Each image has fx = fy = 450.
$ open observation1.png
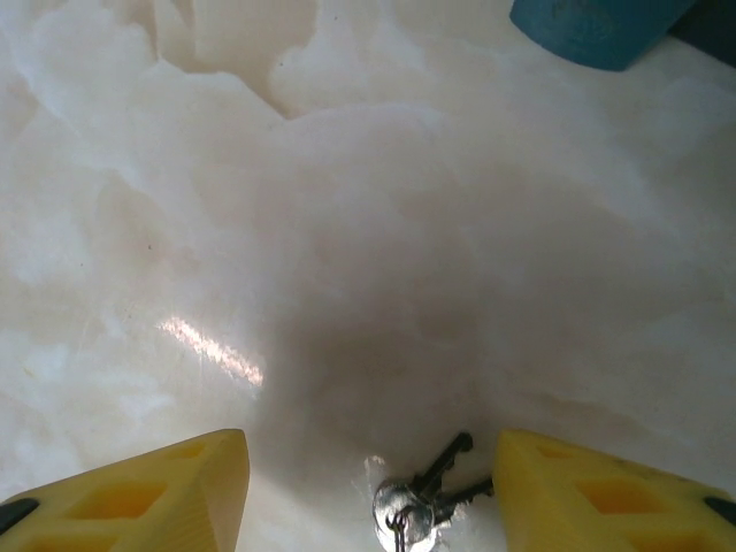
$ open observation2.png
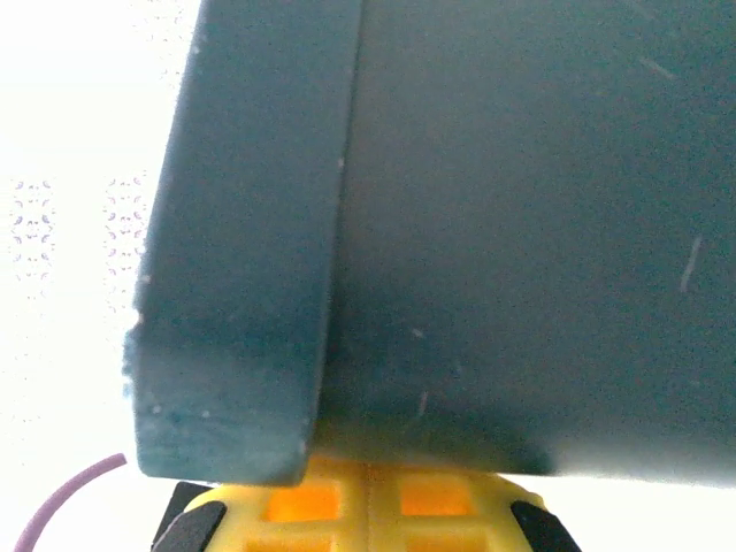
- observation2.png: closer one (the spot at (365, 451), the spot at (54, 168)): spot at (365, 451)
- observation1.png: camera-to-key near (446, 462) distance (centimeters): 10
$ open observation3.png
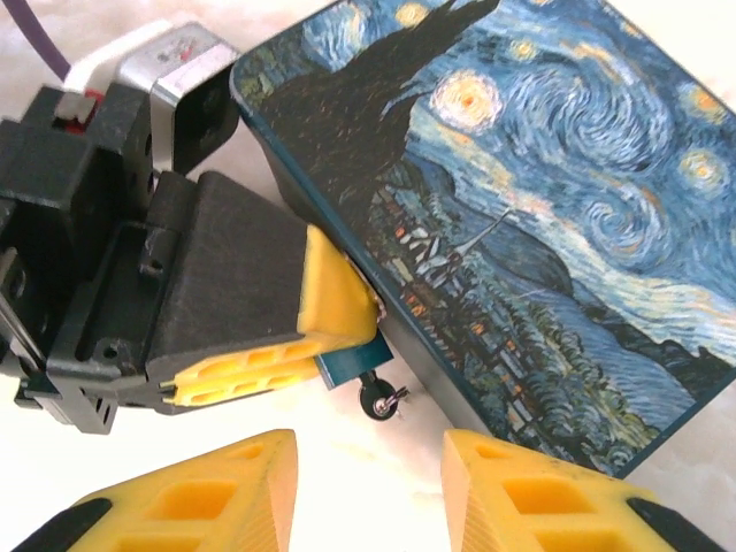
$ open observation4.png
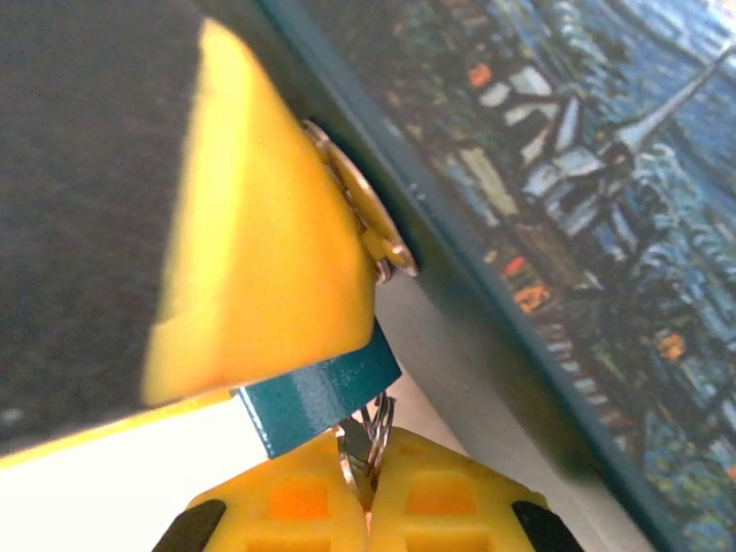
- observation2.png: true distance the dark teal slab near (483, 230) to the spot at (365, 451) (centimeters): 4
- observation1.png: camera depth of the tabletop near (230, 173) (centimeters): 10
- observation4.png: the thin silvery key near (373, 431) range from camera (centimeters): 8
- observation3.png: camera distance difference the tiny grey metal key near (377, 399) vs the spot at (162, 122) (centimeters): 3
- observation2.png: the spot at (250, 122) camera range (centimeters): 6
